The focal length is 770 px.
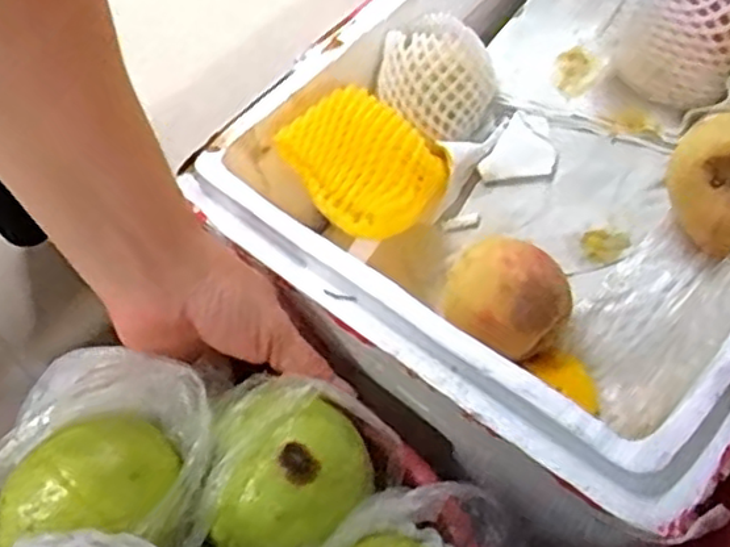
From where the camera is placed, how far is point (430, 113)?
1.529 feet

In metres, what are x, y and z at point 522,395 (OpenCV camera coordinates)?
(0.067, 0.052, 0.324)

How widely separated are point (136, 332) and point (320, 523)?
122 mm

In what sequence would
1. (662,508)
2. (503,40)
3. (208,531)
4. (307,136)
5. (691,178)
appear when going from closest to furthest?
(662,508)
(208,531)
(691,178)
(307,136)
(503,40)

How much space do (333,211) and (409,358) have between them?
0.096 metres

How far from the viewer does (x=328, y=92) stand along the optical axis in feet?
1.445

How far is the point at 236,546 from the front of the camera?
0.349 metres

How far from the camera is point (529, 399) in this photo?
32.3 cm

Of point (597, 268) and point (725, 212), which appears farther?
point (597, 268)

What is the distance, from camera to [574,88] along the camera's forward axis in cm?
48.3

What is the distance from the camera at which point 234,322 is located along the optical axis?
0.361 metres

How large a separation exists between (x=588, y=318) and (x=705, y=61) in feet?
0.517

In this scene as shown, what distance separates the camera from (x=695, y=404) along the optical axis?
310 millimetres

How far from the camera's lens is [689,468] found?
30.8 centimetres

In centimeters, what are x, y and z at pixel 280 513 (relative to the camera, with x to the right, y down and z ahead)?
(-3.7, 10.5, 33.9)

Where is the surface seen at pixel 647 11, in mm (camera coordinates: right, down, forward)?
(159, -148, 428)

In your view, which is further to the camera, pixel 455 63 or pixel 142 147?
pixel 455 63

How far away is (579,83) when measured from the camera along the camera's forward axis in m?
0.484

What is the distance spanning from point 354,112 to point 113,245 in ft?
0.527

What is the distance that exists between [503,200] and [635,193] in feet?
0.255

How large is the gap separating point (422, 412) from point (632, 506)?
11.4 centimetres

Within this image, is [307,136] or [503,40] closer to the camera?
[307,136]

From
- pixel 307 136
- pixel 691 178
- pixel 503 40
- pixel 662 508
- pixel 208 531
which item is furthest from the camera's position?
pixel 503 40
